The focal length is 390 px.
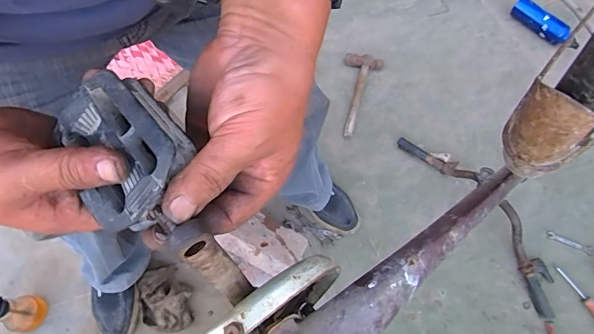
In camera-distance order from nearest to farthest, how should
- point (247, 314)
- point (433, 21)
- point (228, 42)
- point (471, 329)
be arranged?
point (228, 42)
point (247, 314)
point (471, 329)
point (433, 21)

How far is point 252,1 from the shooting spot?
23.3 cm

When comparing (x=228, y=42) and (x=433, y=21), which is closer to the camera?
(x=228, y=42)

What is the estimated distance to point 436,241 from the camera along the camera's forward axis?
1.328 feet

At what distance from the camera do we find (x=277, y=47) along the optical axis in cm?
22.8

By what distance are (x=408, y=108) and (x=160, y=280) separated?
2.705 feet

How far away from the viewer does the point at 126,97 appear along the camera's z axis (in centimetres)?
23.0

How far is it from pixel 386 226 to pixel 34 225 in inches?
33.58

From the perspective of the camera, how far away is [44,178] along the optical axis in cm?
21.4

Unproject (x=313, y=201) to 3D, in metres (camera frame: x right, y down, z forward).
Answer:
(0.040, 0.083, 0.928)

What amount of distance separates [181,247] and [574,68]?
0.959 ft

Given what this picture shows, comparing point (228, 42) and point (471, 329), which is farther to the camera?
point (471, 329)

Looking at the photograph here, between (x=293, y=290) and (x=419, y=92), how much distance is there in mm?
1009

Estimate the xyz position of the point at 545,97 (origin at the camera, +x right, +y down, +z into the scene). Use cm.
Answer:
(18.2, -5.1, 27.4)

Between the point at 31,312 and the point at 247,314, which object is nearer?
the point at 247,314

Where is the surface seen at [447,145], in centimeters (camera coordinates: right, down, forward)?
(42.2, -6.0, 105.9)

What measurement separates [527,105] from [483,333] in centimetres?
71.8

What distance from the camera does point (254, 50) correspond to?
8.98 inches

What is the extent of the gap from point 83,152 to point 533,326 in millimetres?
954

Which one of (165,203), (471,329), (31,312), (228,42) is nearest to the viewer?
(165,203)

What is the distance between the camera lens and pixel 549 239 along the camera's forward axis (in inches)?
36.05

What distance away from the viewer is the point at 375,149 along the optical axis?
3.636 feet

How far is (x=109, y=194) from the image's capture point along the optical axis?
237mm
